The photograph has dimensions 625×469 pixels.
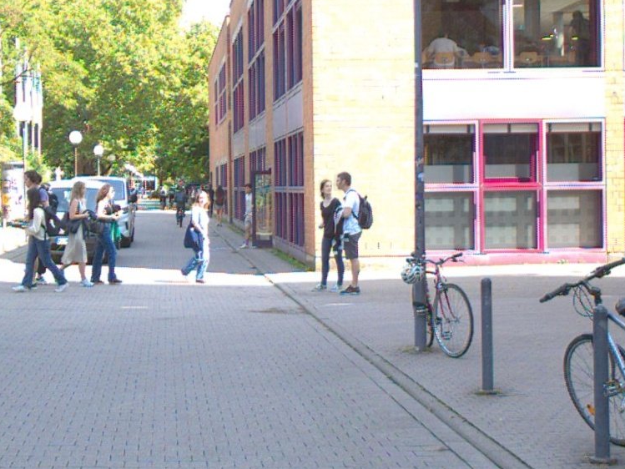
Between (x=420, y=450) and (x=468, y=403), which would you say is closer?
(x=420, y=450)

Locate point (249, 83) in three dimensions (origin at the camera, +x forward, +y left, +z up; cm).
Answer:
(4664, 218, 500)

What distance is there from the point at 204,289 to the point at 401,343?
9.16 metres

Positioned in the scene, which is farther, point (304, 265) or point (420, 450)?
point (304, 265)

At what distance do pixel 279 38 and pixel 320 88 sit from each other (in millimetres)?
8088

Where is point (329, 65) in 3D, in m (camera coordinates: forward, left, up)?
(26.27, -0.32, 3.14)

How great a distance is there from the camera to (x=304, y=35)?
27.8m

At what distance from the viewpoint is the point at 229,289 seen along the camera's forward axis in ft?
74.4

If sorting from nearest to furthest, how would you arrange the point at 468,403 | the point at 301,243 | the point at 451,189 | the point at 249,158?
the point at 468,403, the point at 451,189, the point at 301,243, the point at 249,158

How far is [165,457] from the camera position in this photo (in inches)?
316

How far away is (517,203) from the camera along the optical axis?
88.6 ft

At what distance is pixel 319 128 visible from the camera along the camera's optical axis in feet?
86.3

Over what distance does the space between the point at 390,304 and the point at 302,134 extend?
36.7 ft

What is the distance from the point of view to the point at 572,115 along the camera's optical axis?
2682 cm

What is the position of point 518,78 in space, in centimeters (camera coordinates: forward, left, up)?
(2669, -402, 290)

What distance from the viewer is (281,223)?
34.9 metres

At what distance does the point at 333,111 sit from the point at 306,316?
9.41m

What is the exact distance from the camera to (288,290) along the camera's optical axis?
22.0 m

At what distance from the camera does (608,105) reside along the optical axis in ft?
88.4

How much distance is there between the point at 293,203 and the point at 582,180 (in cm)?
771

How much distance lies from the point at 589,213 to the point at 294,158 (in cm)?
696

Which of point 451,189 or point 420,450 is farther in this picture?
point 451,189

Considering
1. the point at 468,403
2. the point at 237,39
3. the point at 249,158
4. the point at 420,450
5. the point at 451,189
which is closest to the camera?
the point at 420,450
